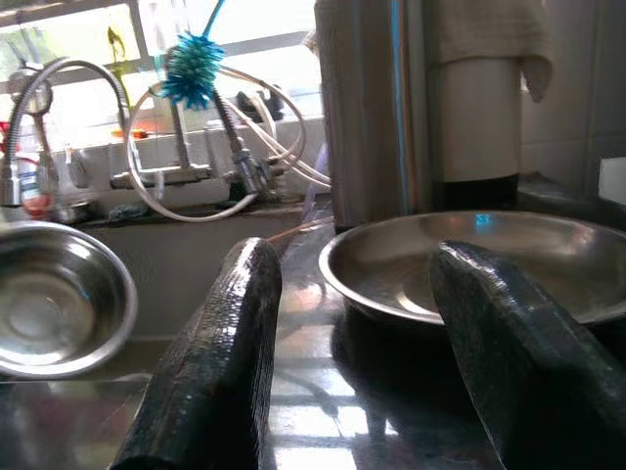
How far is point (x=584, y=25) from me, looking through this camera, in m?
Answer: I'd estimate 0.549 m.
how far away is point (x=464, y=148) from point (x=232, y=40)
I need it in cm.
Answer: About 42.3 cm apart.
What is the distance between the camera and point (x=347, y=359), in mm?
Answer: Somewhere near 218 mm.
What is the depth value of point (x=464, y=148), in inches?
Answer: That's 18.3 in.
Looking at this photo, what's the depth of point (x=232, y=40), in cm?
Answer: It's about 64.7 cm away.
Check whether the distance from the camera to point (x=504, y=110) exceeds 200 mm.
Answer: Yep.
